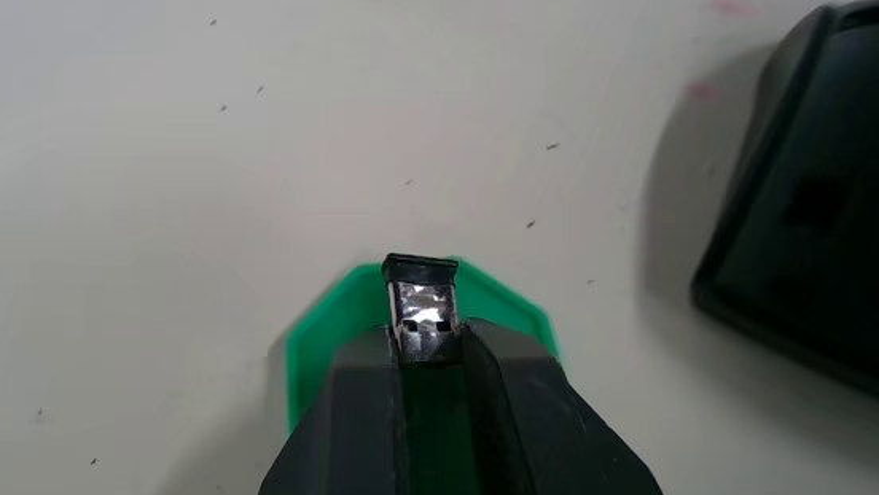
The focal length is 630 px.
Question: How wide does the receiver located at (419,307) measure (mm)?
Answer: 11 mm

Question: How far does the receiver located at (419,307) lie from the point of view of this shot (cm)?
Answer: 10.1 cm

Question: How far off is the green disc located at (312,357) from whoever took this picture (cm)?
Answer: 10.8 cm

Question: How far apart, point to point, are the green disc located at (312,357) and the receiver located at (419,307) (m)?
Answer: 0.021 m

